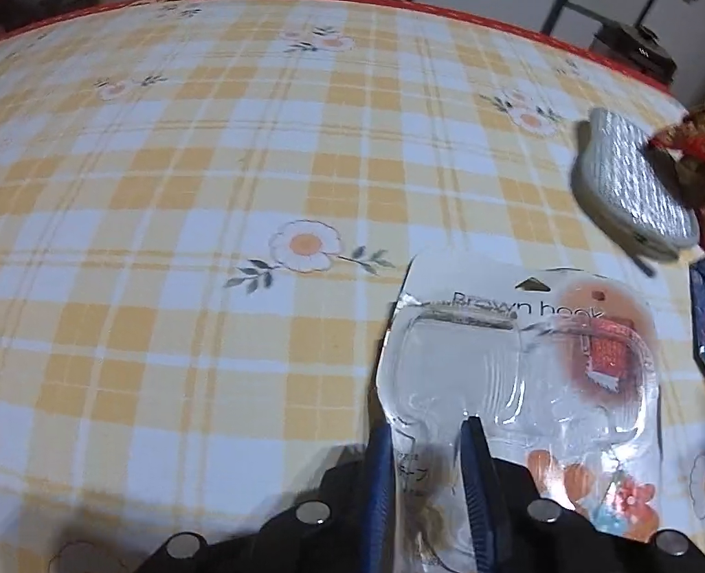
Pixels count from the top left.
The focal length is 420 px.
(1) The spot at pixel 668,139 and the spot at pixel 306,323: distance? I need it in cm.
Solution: 28.4 cm
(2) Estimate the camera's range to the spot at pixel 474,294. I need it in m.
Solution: 0.165 m
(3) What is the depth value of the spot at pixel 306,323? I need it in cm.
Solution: 16.2 cm
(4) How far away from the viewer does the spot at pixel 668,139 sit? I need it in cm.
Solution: 23.5 cm
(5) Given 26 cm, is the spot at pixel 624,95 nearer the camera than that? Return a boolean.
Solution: false
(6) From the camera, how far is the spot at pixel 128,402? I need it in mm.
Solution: 136 mm
